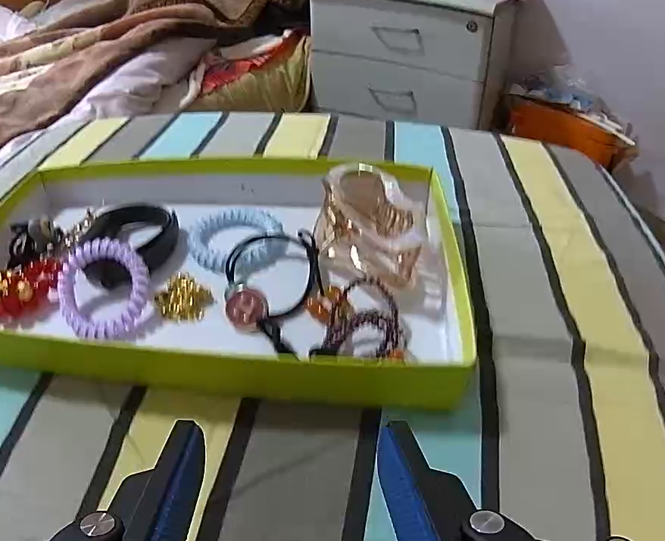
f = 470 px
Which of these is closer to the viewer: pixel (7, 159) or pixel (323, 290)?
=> pixel (323, 290)
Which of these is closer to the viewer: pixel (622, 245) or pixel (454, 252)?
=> pixel (454, 252)
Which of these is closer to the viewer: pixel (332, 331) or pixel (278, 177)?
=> pixel (332, 331)
